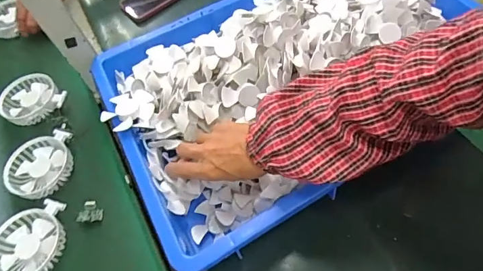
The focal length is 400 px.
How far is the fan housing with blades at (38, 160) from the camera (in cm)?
58.7
